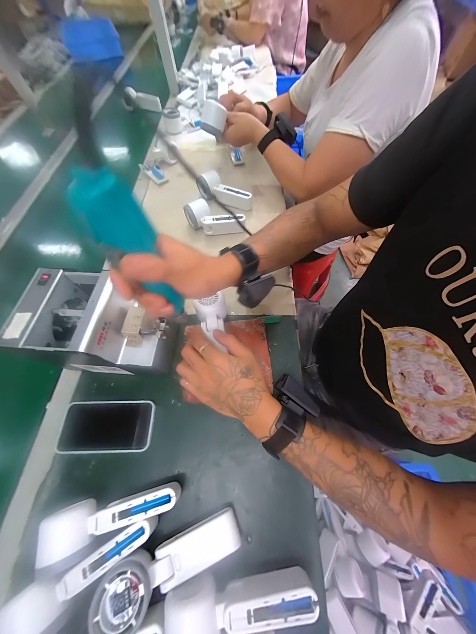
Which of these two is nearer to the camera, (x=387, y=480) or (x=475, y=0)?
(x=387, y=480)

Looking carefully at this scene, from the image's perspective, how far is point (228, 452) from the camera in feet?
1.054

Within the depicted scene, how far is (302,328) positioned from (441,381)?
0.365m

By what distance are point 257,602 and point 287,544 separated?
0.067m

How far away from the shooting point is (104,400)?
13.85 inches

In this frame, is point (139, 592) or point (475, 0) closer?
point (139, 592)

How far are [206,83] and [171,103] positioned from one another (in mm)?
177

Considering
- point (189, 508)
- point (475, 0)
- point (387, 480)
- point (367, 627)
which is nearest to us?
point (387, 480)

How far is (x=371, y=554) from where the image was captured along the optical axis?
0.477 metres

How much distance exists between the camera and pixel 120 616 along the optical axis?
0.215 meters

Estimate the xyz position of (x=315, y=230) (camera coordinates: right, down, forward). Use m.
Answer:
(0.136, -0.151, 0.355)

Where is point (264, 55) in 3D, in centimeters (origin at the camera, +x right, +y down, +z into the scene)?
(14.4, -141.6, 110.2)

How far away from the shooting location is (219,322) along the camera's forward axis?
0.352m

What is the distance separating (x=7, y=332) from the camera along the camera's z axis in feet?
0.841

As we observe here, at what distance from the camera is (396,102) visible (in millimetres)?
393

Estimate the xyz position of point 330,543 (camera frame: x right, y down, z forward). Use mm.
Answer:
(219, 538, 484)

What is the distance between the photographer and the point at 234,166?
0.640 m

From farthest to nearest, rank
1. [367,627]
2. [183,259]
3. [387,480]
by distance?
[367,627] > [387,480] > [183,259]

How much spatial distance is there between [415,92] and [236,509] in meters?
0.788

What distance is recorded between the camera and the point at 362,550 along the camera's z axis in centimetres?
48.5

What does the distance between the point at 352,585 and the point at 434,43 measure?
3.547 feet

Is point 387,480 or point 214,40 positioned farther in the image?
point 214,40

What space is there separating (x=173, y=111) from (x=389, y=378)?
3.298 ft
